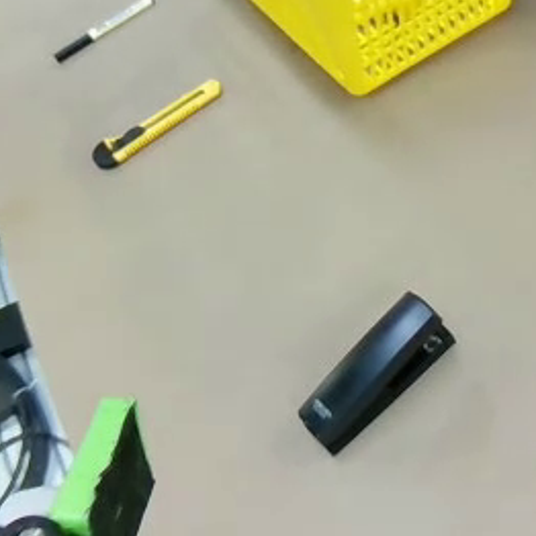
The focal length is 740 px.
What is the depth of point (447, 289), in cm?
54.4
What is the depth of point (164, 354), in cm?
56.2
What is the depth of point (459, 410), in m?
0.485
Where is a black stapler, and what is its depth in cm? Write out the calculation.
Location: (406, 342)
Opposite edges: (314, 434), (435, 313)
Apparent size = √((435 − 314)² + (434 − 313)²) = 171 px
Actual size ≈ 11.3 cm
Distance = focal length × actual size ÷ apparent size = 740 × 11.3 ÷ 171 = 48.9 cm
